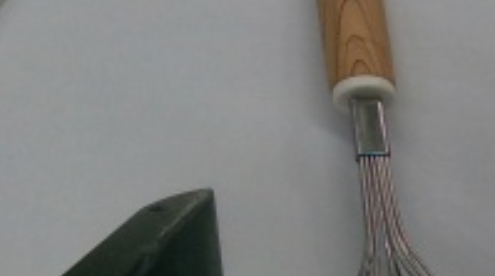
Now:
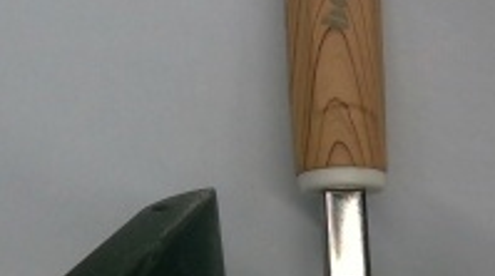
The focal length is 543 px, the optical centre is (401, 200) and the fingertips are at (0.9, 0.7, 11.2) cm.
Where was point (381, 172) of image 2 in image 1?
[392, 85]
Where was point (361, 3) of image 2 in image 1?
out of view
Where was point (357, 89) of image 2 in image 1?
[369, 31]
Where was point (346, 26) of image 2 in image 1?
out of view
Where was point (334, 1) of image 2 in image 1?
out of view
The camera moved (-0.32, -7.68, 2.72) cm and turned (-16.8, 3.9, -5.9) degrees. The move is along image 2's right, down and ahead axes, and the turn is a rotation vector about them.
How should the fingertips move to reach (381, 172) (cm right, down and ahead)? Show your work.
Match in image 1: (392, 85)
Lens distortion: small
Corrected for the turn = (392, 85) rotated by (16.8, -3.9, 5.9) degrees = (374, -101)
Disparity in y = -101 - 172 = -273 px
Pixels from centre = -101 - 200 = -301 px
Depth = (focal length × move down - pixels from centre × move ahead) / disparity = (543 × (-7.68) - (-301) × 2.72) / (-273) = (-4170.24 - (-818.72)) / (-273) = -3351.52 / (-273) = 12.3 cm
Right of the camera = (x - centre x) × depth / focal length = (381 - 401) × 12.3 / 543 = -0.5 cm
Down from the camera = (y - centre y) × depth / focal length = (172 - 200) × 12.3 / 543 = -0.6 cm
Offset = (right, down, depth) - fingertips = (-0.5, -0.6, 12.3) - (0.9, 0.7, 11.2) = (-1.4, -1.3, 1.1) cm
Between the fingers? maybe
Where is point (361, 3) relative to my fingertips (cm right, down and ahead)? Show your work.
Match in image 1: out of view, so can't triangulate
Depth by eye ≈ 12.2 cm
Right of the camera = (x - centre x) × depth / focal length = (361 - 401) × 12.2 / 543 = -0.9 cm
Down from the camera = (y - centre y) × depth / focal length = (3 - 200) × 12.2 / 543 = -4.4 cm
Offset = (right, down, depth) - fingertips = (-0.9, -4.4, 12.2) - (0.9, 0.7, 11.2) = (-1.8, -5.1, 1.0) cm
Between the fingers? no
